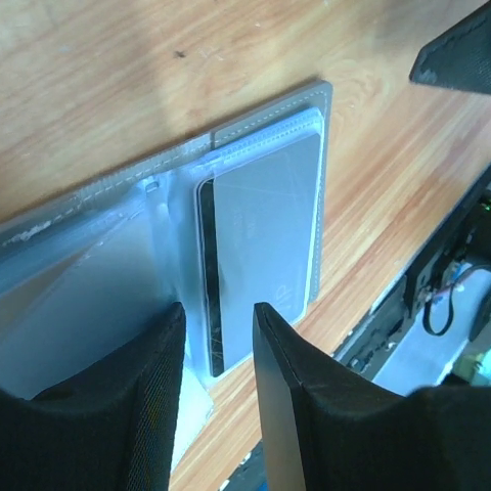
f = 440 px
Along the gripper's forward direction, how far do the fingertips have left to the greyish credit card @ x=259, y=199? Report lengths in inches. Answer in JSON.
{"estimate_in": 1.1}
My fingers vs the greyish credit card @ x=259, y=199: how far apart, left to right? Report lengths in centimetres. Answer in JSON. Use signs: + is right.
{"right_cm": 1.4}
